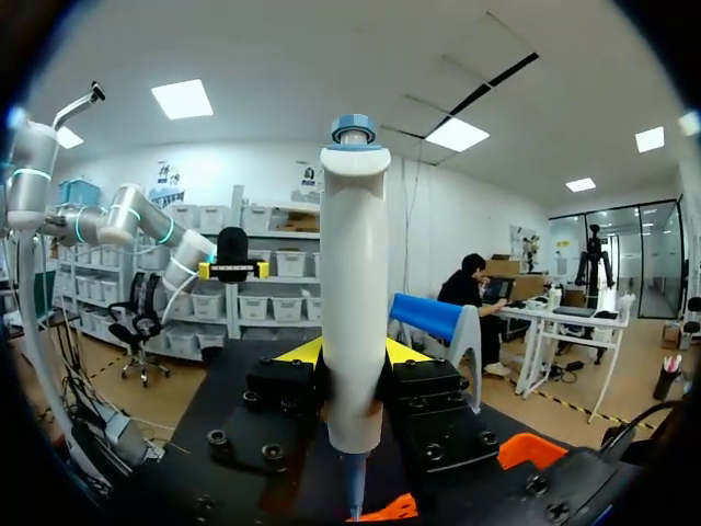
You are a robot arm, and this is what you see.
From this vantage point, how far off is the point at [421, 236] in feet? Round it. Answer: about 10 feet
Depth check: is the point at [229, 289] in front of the point at [213, 151] from the camera's point of view? Reply YES or NO. Answer: YES
camera to the point at [282, 115] distance pls
Give it in feet. Round it. Answer: about 7 feet
Which object lies further away from the lens, the point at [371, 102] or the point at [277, 181]? Answer: the point at [277, 181]
